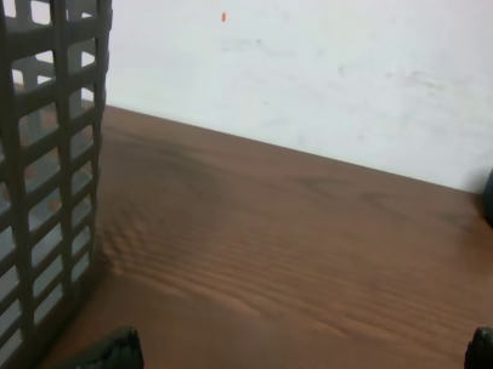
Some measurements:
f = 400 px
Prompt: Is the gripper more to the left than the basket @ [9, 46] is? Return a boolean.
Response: False

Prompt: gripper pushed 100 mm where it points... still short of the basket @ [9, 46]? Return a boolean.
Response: False

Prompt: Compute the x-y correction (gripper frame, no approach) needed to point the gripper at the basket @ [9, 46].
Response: Left: 105 mm; up: 63 mm

